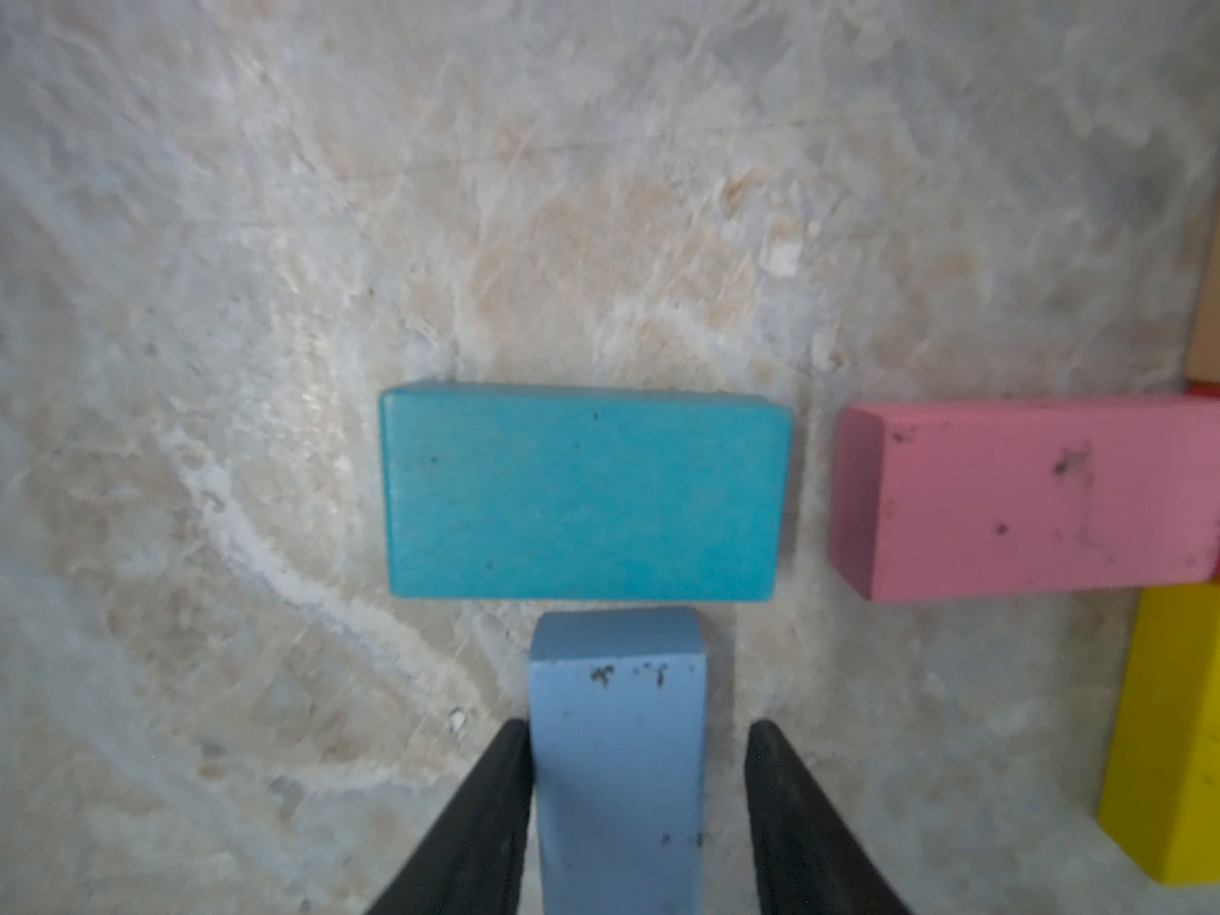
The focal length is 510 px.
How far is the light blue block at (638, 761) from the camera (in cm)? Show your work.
Real size ~ 2.8 cm
Edge pixels: (533, 761), (704, 761)
Size in the image = 704 - 533 = 171 px
Depth = focal length * real size / size in the image = 510 * 2.8 / 171 = 8.4 cm
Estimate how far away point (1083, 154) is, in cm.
8.6
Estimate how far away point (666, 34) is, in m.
0.077
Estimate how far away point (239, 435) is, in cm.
8.5
